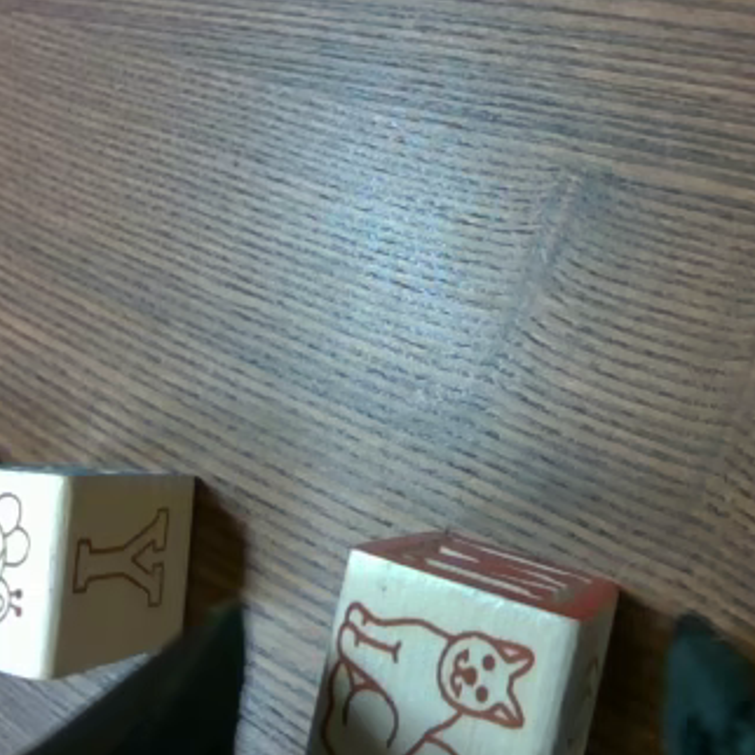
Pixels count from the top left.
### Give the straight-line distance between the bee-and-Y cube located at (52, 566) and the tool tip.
62 mm.

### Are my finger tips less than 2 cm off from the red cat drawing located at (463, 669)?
Yes.

